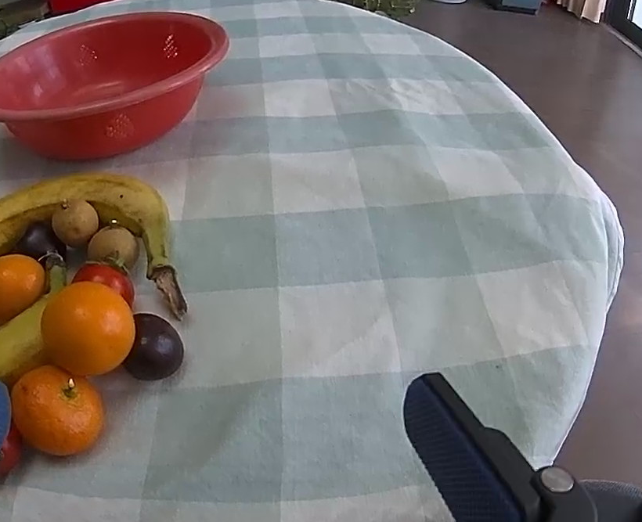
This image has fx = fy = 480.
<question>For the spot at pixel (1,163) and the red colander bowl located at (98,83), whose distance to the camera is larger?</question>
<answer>the red colander bowl located at (98,83)</answer>
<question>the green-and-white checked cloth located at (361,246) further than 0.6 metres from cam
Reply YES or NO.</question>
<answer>NO</answer>
